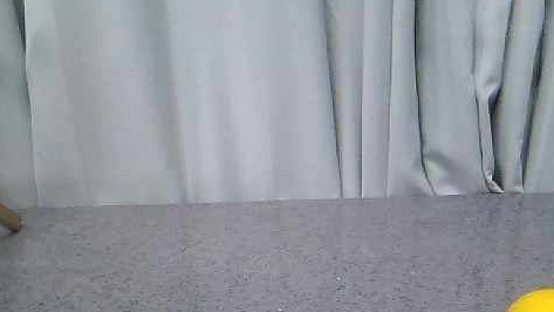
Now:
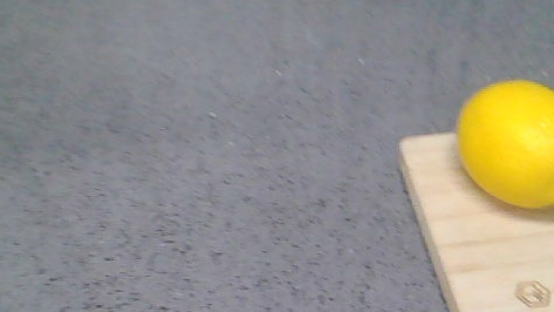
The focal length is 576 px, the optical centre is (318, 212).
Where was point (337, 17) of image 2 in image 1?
[391, 236]
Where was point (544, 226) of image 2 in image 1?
out of view
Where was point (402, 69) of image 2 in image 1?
[450, 282]
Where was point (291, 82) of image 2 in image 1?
[350, 287]
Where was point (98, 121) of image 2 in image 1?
[180, 310]
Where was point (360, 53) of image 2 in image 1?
[412, 266]
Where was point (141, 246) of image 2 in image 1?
out of view
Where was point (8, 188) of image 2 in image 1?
out of view
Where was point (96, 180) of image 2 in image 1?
out of view
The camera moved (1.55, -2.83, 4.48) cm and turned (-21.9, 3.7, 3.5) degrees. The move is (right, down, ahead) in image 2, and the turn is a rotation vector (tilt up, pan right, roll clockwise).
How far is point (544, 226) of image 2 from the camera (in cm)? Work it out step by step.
In image 1: out of view, so can't triangulate
Estimated depth ≈ 32.9 cm
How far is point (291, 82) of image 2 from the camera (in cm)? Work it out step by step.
In image 1: (350, 287)
Lens distortion: small
With the camera's turn undone = (350, 287) rotated by (21.9, -3.7, -3.5) degrees = (310, 62)
Parallax in y = 62 - 82 = -20 px
Pixels from centre = 62 - 212 = -150 px
Depth = (focal length × move down - pixels from centre × move ahead) / parallax = (576 × (-2.83) - (-150) × 4.48) / (-20) = (-1630.08 - (-672)) / (-20) = -958.08 / (-20) = 47.9 cm
